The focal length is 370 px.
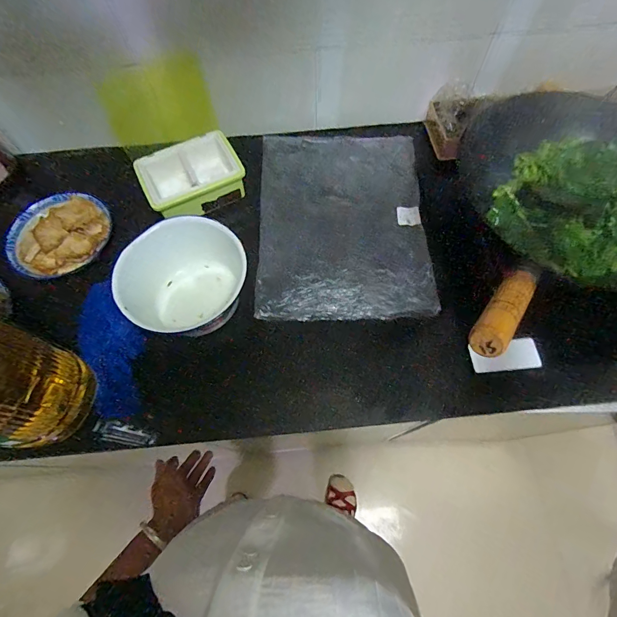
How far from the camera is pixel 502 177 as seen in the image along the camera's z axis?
56.4 centimetres

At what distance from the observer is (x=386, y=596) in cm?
23.1

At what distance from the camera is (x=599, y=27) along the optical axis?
678 mm

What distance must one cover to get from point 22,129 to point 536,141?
3.351ft

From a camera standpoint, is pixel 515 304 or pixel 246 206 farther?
pixel 246 206

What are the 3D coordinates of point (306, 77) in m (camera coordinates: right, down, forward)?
(-0.003, -0.425, 0.676)

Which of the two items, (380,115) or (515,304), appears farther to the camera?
(380,115)

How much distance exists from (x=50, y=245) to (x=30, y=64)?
411mm

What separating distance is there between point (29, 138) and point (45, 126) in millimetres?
48

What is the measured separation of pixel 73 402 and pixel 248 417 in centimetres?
24.8

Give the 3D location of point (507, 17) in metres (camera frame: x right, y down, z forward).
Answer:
(0.327, -0.478, 0.604)

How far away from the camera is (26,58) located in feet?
2.343

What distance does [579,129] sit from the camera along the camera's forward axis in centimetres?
56.5

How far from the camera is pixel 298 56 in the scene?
64.5 centimetres

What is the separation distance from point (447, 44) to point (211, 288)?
0.597 meters

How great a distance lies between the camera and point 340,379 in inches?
23.11

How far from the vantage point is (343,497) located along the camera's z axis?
3.628ft

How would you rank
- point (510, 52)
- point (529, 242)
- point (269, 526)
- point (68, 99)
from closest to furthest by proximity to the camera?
point (269, 526)
point (529, 242)
point (510, 52)
point (68, 99)

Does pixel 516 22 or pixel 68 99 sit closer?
pixel 516 22

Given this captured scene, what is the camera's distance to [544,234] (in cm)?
55.8

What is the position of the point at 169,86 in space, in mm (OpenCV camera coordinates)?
(-261, -418, 691)

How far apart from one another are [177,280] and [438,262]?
43.3 cm

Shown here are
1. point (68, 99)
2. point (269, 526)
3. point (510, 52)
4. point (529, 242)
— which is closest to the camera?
point (269, 526)
